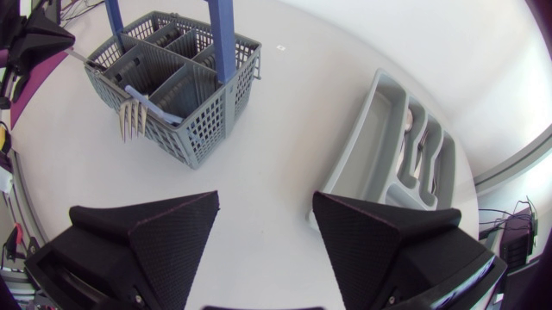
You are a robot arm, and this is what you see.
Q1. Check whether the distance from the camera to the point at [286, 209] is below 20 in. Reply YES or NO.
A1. YES

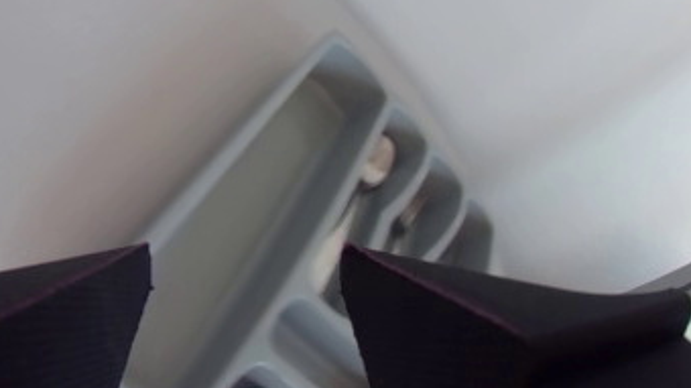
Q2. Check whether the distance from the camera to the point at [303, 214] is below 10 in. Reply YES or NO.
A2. NO

